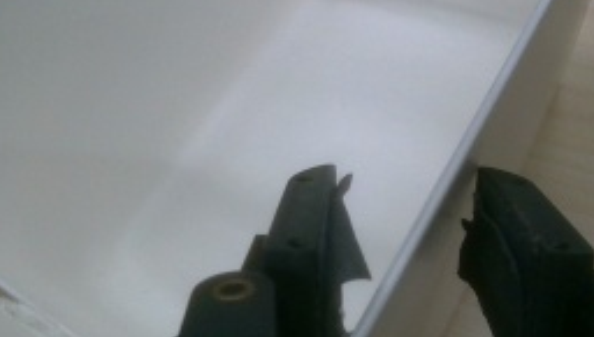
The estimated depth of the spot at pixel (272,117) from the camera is 27.7 centimeters.
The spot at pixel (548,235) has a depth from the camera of 7.0 centimeters.
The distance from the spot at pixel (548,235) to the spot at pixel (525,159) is 16.8 centimeters.
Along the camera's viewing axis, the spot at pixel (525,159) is 22.3 centimeters out.
